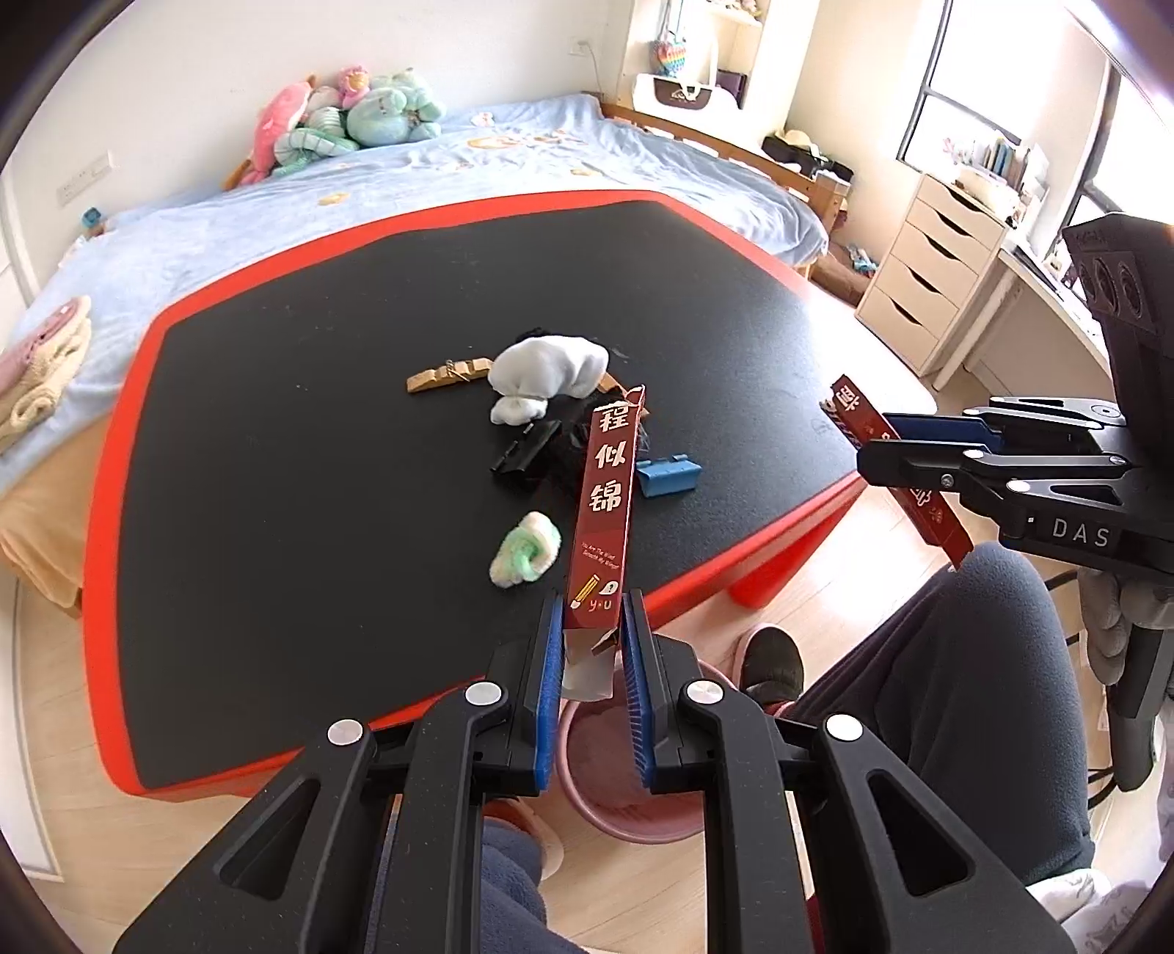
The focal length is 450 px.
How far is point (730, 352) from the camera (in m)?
0.332
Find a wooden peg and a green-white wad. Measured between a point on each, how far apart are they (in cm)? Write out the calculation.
Wooden peg: pixel (448, 379), depth: about 27.1 cm
Green-white wad: pixel (525, 558), depth: about 19.7 cm
Offset in the image plane: about 12.0 cm
Depth offset = 27.1 - 19.7 = 7.4 cm
Distance = sqrt(offset in the image plane^2 + depth offset^2) = sqrt(12.0^2 + 7.4^2) = 14.1 cm
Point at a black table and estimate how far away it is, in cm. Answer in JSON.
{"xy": [294, 441], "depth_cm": 23.6}
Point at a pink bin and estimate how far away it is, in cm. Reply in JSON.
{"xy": [588, 778], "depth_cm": 52.1}
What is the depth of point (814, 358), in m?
0.348
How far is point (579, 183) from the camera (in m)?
0.728
